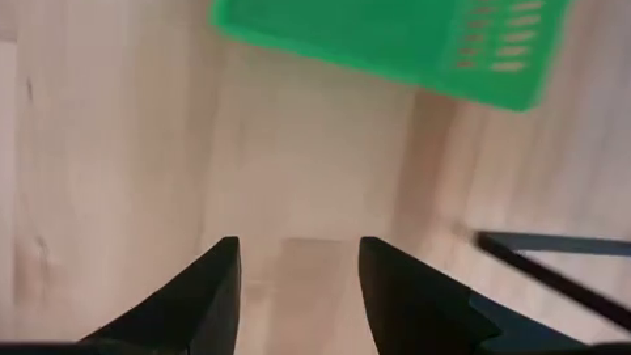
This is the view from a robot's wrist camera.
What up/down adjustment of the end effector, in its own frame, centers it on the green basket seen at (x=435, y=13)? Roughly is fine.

up by 6cm

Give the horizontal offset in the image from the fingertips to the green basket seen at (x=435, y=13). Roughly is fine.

right by 8cm

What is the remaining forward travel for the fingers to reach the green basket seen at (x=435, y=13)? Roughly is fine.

15cm

